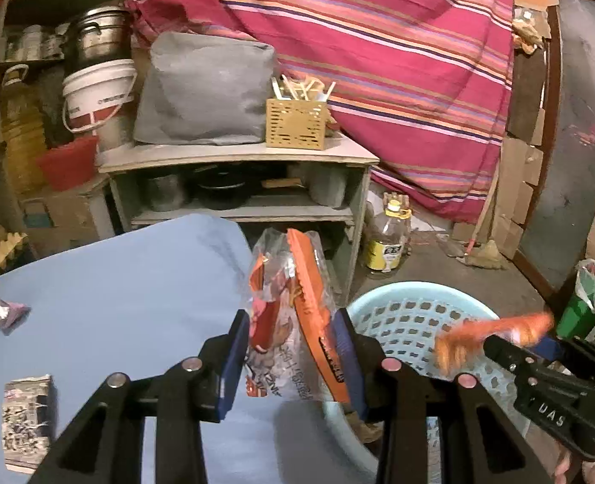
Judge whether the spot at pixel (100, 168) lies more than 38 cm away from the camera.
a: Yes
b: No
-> a
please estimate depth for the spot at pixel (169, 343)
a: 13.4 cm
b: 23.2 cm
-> b
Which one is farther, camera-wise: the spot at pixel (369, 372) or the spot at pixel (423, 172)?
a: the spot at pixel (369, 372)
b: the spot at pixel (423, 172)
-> b
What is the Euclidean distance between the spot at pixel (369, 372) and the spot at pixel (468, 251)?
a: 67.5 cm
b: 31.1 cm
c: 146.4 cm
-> c
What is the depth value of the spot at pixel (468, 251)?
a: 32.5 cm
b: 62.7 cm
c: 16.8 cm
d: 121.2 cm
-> d
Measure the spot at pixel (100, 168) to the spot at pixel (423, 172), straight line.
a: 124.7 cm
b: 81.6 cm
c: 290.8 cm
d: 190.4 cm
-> a
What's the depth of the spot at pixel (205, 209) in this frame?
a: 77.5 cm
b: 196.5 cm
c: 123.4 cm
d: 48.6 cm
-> a
